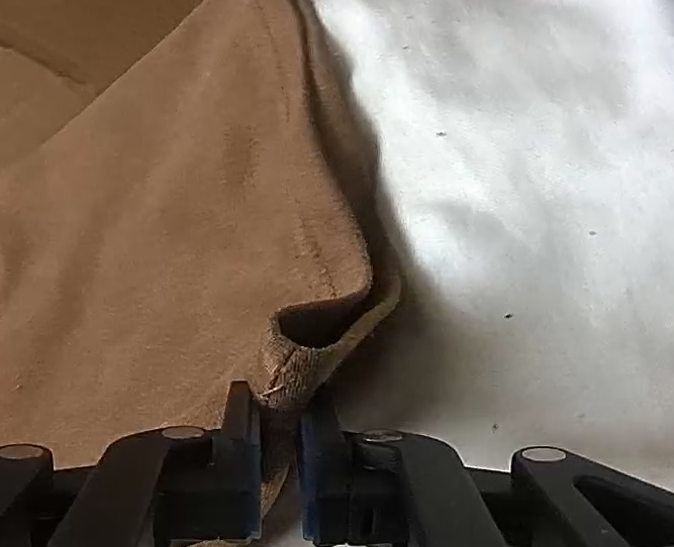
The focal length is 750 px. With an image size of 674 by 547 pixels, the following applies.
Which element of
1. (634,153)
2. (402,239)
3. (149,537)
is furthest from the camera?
(402,239)

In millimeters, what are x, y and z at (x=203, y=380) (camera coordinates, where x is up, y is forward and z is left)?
(-29, 196, 35)

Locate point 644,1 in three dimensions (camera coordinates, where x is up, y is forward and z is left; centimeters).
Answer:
(6.5, 16.5, -7.6)

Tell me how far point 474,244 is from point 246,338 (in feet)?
0.207

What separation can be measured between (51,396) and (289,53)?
0.434ft

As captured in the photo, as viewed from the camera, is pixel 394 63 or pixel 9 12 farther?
pixel 9 12

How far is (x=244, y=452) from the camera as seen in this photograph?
0.101 metres

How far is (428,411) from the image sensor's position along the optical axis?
16.6cm

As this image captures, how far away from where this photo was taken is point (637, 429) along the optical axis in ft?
0.451

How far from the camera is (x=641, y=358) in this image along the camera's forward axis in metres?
0.142

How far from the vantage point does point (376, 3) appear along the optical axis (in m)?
0.202

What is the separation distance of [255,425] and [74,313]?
0.486 feet

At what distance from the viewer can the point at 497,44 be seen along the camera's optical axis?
7.29 inches

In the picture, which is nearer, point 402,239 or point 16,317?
point 402,239

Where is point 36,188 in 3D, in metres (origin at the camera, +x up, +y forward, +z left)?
(0.033, 0.284, 0.120)

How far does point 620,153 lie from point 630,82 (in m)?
0.018

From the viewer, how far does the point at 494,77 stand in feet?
0.598

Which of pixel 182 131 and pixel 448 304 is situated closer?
pixel 448 304

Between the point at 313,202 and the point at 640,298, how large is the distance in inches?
3.41

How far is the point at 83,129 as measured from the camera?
0.917 ft

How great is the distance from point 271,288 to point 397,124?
53 millimetres

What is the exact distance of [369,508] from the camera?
0.098 m

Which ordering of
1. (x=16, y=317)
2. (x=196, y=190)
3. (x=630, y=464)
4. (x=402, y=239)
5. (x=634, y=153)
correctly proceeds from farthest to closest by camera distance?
(x=16, y=317) > (x=196, y=190) > (x=402, y=239) > (x=634, y=153) > (x=630, y=464)
